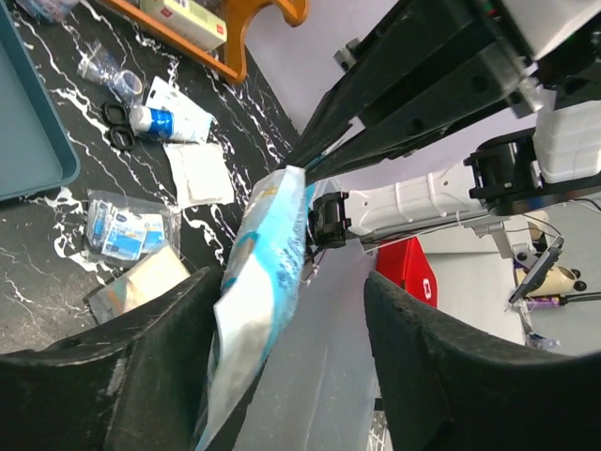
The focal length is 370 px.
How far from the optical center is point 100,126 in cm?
42.9

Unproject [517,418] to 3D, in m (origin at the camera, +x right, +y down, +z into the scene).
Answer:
(0.030, 0.025, 0.049)

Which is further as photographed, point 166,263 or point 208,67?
point 208,67

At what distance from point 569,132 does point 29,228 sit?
0.511 metres

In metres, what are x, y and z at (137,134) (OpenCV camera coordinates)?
(-0.192, -0.115, 0.451)

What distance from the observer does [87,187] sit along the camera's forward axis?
0.401m

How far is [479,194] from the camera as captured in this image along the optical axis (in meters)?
0.471

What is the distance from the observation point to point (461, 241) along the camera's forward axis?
8.138ft

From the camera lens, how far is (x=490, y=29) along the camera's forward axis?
5.76 inches

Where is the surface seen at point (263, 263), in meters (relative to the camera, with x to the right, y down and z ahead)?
(-0.010, 0.012, 0.124)

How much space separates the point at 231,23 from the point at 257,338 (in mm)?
660

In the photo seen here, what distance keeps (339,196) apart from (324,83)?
0.988ft

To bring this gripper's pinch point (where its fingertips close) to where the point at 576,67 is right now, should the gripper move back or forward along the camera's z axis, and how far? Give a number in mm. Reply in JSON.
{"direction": "forward", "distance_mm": 79}

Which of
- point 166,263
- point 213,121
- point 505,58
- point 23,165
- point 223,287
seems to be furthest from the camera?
point 213,121

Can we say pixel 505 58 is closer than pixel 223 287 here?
No

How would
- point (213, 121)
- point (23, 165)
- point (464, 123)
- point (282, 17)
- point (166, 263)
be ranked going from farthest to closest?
point (282, 17) → point (213, 121) → point (166, 263) → point (23, 165) → point (464, 123)

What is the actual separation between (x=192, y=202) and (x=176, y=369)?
17.58 inches

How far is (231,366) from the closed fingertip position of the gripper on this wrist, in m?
0.046

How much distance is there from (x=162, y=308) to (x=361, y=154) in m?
0.127

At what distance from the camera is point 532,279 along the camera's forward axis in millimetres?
847

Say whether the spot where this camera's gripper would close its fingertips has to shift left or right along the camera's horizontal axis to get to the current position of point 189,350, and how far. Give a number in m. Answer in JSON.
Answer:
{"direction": "left", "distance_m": 0.028}

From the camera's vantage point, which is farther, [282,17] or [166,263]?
[282,17]

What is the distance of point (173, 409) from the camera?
0.091 metres

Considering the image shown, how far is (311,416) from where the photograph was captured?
64.1 centimetres

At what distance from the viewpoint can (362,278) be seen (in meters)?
0.928

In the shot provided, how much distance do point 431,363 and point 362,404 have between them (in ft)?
2.685

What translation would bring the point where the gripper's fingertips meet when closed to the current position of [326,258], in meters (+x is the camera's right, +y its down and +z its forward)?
(0.072, 0.048, 0.652)
